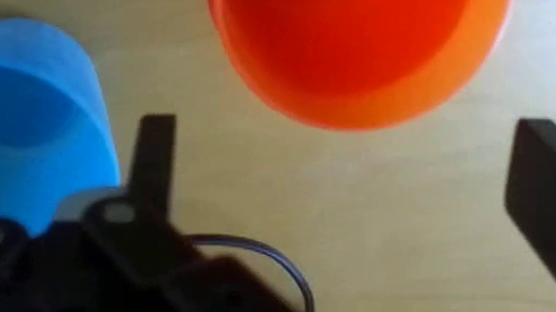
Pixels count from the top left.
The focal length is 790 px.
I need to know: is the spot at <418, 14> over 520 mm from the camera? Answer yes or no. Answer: no
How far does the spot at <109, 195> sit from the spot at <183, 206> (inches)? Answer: About 8.1 in apart.
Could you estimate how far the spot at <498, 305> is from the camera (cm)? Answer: Estimated at 37.5 cm.
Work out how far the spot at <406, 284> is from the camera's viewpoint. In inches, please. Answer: The depth is 14.3 in.
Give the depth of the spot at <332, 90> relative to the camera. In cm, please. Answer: Maybe 25.8 cm.
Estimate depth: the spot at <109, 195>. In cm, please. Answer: 12.3 cm.
